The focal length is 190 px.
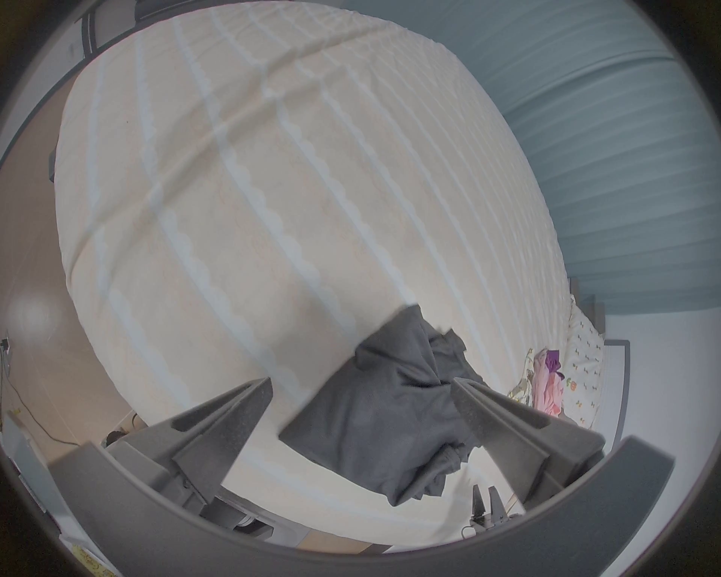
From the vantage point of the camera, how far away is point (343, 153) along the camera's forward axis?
199 mm

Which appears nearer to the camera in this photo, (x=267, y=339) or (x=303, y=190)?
(x=267, y=339)

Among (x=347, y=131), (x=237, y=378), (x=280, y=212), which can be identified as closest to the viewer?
(x=237, y=378)

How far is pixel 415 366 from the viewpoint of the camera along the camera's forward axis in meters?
0.181

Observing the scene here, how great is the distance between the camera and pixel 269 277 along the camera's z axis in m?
0.158

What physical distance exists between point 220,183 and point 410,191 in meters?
0.221

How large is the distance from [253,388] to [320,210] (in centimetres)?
16.4

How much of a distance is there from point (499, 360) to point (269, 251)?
43.2 centimetres

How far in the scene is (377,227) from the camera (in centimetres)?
21.2

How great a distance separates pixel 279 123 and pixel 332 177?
0.089 m

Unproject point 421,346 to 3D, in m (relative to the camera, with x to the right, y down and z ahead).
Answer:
(0.064, 0.060, 0.192)

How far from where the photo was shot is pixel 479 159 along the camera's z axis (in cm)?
36.1

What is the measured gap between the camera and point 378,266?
20.9 centimetres

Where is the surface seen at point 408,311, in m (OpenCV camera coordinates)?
(0.051, 0.025, 0.204)

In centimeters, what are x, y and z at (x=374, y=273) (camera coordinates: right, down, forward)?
(1.5, -1.6, 20.6)

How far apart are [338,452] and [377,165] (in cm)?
32.0

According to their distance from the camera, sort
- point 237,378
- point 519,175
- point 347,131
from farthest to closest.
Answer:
point 519,175, point 347,131, point 237,378

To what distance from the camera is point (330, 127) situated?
0.634 feet

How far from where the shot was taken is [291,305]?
0.165 m

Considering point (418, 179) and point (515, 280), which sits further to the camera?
point (515, 280)

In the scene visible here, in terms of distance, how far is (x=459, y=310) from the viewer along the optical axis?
268mm

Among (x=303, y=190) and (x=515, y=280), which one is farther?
(x=515, y=280)

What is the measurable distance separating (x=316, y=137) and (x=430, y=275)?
217mm
